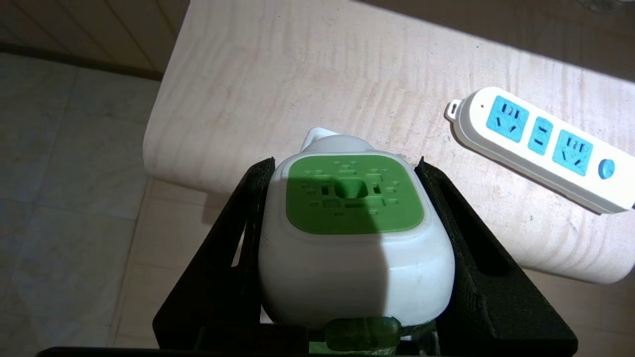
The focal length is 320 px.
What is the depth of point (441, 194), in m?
0.10
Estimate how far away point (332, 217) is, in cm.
7.7
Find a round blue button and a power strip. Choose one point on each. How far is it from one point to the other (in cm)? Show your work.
Round blue button: pixel (607, 164), depth ≈ 27.6 cm
Power strip: pixel (503, 127), depth ≈ 27.2 cm
Difference across the image ≈ 9.8 cm
Depth difference = 27.6 - 27.2 = 0.4 cm
Straight-line distance = √(difference across the image² + depth difference²) = √(9.8² + 0.4²) = 9.8 cm
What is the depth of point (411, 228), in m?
0.07
